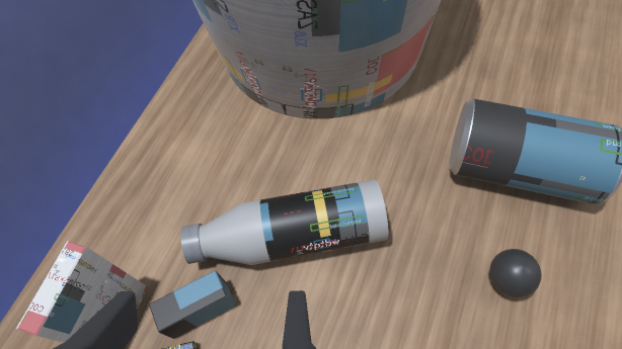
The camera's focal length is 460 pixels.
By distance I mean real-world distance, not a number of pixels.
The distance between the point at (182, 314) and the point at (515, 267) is 9.5 inches.
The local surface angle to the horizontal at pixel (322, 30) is 86°.
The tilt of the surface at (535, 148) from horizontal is 30°.
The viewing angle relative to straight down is 27°.
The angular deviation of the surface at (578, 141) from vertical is 81°.
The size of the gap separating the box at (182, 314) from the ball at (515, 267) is 7.8 inches.
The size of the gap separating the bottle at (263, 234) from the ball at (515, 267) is 3.2 inches.
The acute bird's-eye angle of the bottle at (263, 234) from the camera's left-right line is 10°.
